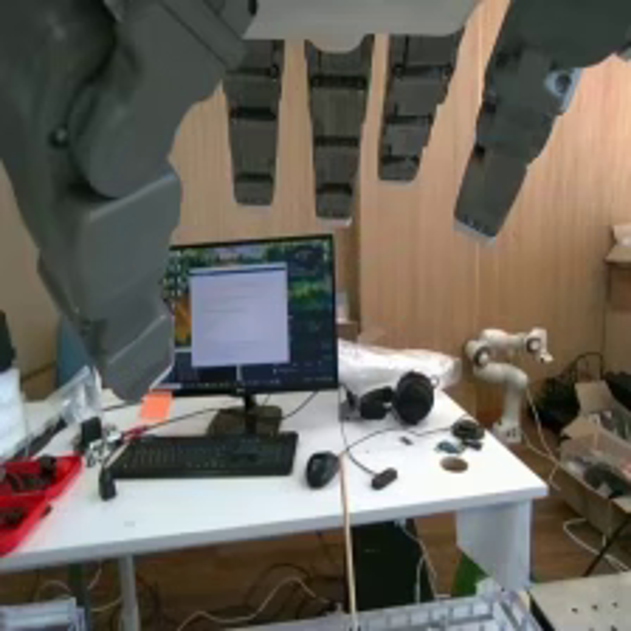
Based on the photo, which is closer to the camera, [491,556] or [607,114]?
[491,556]

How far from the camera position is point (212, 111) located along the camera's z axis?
2632mm

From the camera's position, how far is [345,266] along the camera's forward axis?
2.818 metres

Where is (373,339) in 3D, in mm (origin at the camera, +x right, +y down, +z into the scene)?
(324, 116, 2338)

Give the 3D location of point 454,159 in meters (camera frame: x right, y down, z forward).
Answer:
(0.939, -0.810, 2.669)

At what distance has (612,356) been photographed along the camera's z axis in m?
2.895

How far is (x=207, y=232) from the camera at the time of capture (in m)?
2.689

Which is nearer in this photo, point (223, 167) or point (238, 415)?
point (238, 415)

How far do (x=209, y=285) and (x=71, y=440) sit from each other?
1.620 feet

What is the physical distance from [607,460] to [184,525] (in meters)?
2.059

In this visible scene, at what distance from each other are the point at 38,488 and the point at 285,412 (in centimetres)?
61.2

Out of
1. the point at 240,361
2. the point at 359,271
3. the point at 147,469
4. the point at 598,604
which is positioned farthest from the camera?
the point at 359,271

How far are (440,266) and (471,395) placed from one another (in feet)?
2.510

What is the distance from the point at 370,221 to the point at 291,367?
5.643ft

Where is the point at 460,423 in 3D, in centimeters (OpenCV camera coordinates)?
(36.9, 21.7, 100.7)

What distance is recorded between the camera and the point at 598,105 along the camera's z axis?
9.213 ft

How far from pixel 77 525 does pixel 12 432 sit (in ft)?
1.994

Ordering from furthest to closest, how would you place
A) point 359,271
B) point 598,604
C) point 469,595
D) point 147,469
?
1. point 359,271
2. point 469,595
3. point 147,469
4. point 598,604

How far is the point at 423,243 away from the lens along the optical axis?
2.675 meters

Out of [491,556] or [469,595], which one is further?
[469,595]

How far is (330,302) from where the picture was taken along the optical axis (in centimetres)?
105.8

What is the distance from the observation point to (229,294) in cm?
107.0

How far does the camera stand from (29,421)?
1.251 metres
